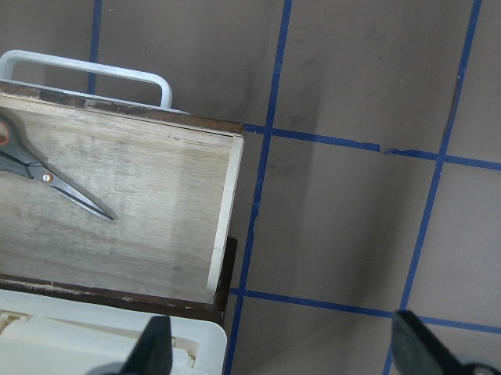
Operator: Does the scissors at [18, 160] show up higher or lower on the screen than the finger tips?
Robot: higher
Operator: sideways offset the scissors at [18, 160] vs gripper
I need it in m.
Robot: 0.263 m to the left
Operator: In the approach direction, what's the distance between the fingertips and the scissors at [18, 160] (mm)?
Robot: around 233 mm
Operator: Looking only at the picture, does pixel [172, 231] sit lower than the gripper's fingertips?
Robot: no
